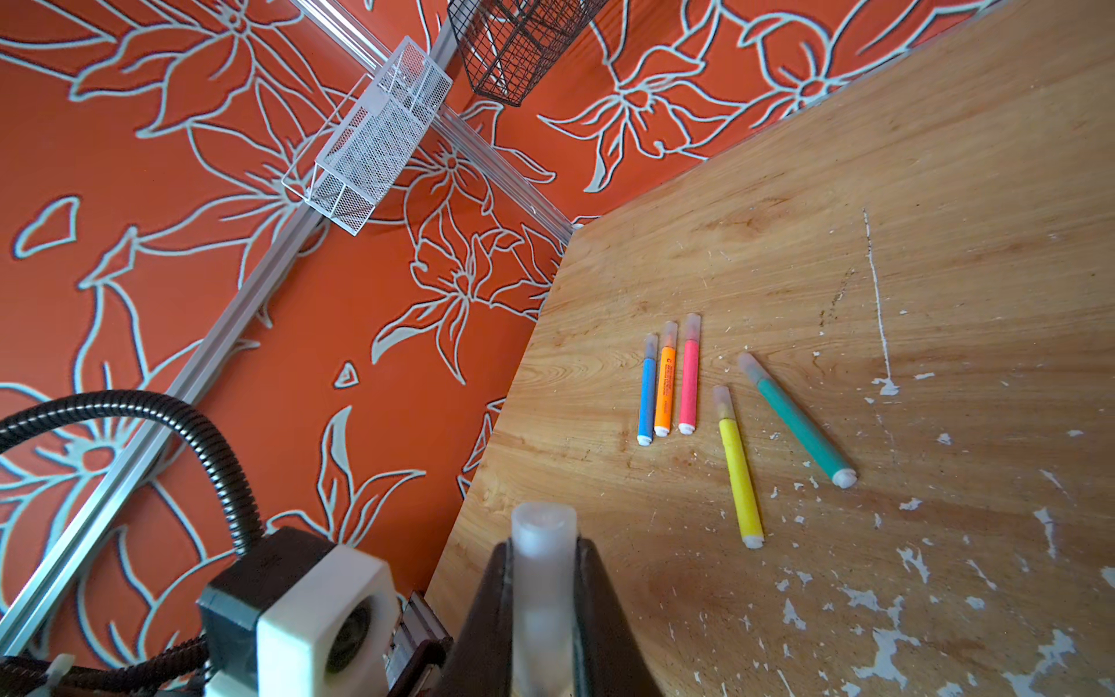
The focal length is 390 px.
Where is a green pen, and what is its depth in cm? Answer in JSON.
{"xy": [803, 429], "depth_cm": 29.9}
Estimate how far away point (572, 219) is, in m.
0.88
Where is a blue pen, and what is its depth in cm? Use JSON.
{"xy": [652, 337], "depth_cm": 48.9}
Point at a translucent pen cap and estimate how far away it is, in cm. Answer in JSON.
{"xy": [722, 398], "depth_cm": 36.8}
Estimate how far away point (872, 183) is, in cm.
36.8
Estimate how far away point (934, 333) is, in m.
0.28
